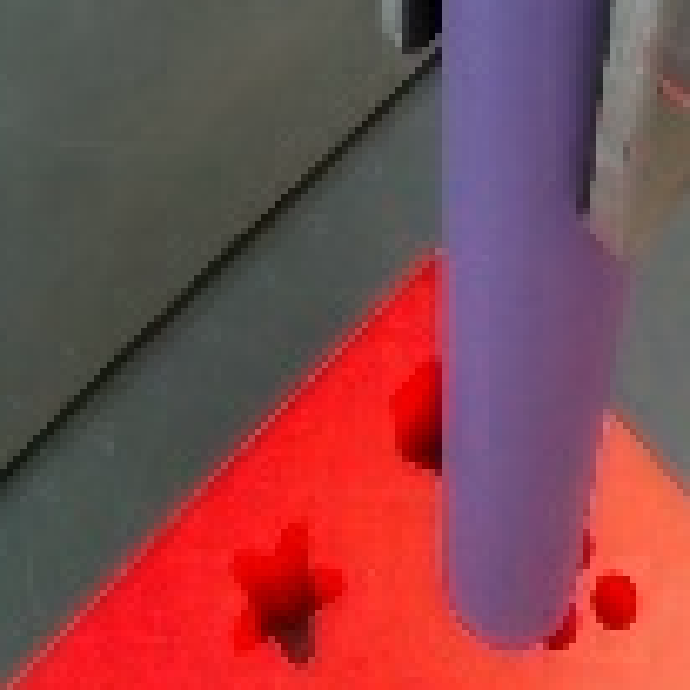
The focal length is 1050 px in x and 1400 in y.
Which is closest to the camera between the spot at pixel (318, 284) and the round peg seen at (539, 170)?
The round peg seen at (539, 170) is in front.
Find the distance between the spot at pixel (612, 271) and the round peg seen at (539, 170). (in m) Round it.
Roughly 0.03 m.
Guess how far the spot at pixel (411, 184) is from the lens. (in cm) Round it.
Estimated at 46 cm.
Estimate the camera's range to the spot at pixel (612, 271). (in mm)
That's 165 mm.
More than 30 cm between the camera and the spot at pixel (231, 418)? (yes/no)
yes
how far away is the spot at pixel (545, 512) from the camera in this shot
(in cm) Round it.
I'd estimate 21 cm.
